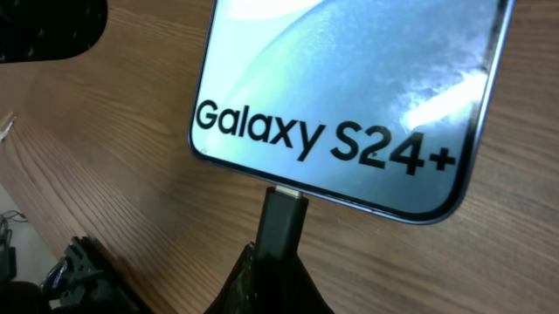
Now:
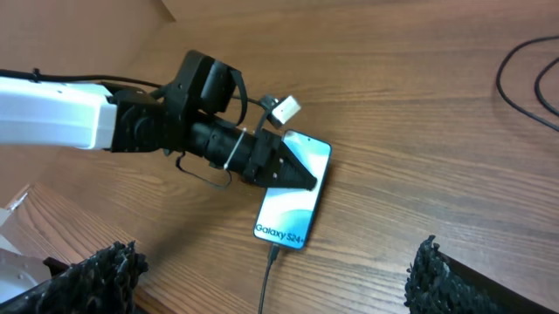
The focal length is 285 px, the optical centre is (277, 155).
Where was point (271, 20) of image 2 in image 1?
out of view
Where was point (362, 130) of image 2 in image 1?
[516, 81]
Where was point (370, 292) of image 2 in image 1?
out of view
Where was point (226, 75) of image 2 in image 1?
moved
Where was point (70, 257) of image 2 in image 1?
[65, 220]
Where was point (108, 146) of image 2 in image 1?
moved
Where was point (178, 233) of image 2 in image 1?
[194, 214]
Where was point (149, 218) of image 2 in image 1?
[155, 184]
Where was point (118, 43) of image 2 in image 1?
out of view
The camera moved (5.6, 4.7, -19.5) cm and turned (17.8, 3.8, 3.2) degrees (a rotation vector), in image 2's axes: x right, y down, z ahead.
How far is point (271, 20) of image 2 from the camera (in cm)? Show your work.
Same point in image 1: out of view, so can't triangulate
Depth by eye ≈ 76.1 cm
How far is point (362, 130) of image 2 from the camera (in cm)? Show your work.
Same point in image 1: (516, 81)
Lens distortion: small
With the camera's turn undone = (516, 81) rotated by (-17.8, -3.8, -3.2) degrees = (476, 161)
Disparity in x = 476 − 362 = 114 px
Pixels from centre = 476 − 277 = 199 px
Depth = (focal length × move right − pixels from centre × move ahead) ÷ disparity = (285 × 5.6 − 199 × (-19.5)) ÷ 114 = (1596 − (-3880.5)) ÷ 114 = 5476.5 ÷ 114 = 48.0 cm
